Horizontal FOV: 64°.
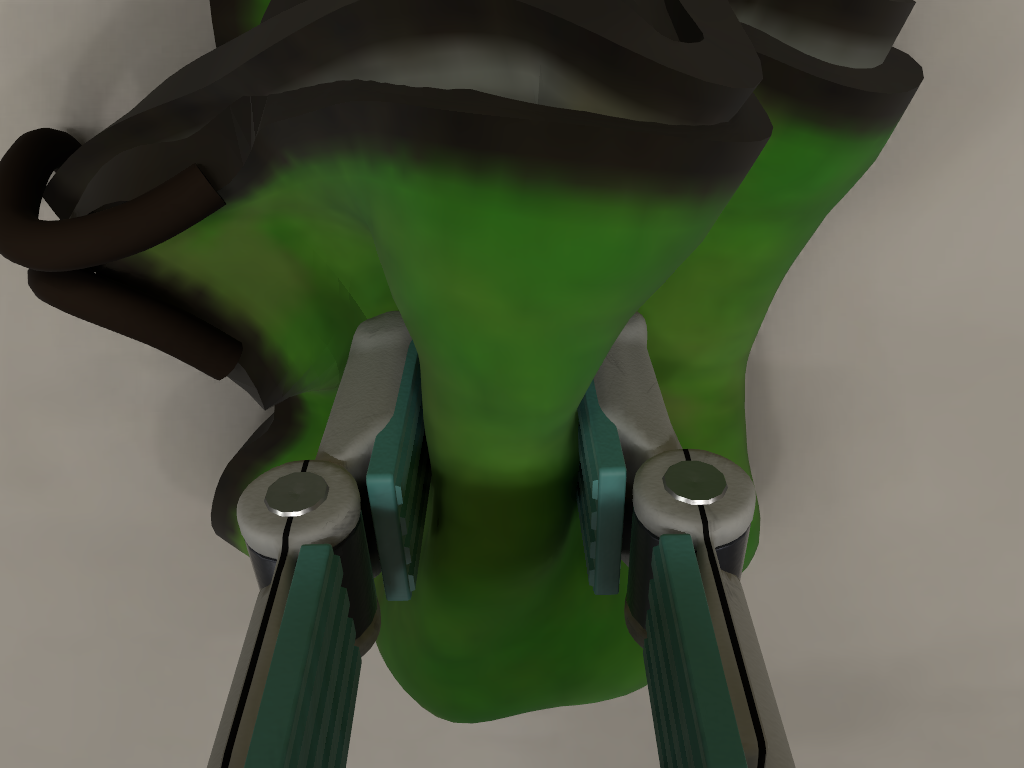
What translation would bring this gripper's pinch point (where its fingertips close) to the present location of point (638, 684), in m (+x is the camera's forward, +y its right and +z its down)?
(0.010, 0.024, 0.048)

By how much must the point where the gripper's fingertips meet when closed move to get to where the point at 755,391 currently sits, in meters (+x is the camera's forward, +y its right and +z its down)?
(0.037, 0.053, -0.004)

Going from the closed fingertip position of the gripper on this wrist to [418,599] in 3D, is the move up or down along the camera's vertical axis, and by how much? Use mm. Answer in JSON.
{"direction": "down", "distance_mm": 30}

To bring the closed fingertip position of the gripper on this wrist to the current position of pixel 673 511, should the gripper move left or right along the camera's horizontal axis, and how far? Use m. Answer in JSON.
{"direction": "right", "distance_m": 0.021}

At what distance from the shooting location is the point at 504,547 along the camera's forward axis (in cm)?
11.9

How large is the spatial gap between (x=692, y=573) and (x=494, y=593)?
0.041 m

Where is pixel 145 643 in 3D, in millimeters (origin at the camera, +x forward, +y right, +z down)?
(219, -97, 69)

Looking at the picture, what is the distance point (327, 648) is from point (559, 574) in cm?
4.9

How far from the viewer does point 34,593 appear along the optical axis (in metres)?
0.207

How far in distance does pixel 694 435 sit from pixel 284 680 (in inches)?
3.73

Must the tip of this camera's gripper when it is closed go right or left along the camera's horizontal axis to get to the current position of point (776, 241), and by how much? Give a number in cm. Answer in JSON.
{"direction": "right", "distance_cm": 4.5}

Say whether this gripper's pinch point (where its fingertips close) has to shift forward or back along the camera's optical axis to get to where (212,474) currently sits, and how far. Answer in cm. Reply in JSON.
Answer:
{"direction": "forward", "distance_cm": 4.9}

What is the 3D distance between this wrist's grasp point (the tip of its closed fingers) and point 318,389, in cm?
3.0

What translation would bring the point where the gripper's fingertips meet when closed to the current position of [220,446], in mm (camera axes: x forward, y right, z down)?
(44, -62, 9)

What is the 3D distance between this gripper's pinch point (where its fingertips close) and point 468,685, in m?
0.046

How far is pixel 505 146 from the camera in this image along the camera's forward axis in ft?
0.270

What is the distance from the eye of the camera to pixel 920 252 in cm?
15.5

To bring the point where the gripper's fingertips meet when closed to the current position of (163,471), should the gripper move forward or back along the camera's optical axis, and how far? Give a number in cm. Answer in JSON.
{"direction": "forward", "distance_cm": 4.8}

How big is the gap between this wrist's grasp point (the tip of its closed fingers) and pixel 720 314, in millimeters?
41

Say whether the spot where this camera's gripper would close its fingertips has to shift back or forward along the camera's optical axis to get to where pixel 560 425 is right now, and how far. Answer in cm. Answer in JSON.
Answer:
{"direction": "back", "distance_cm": 2.6}
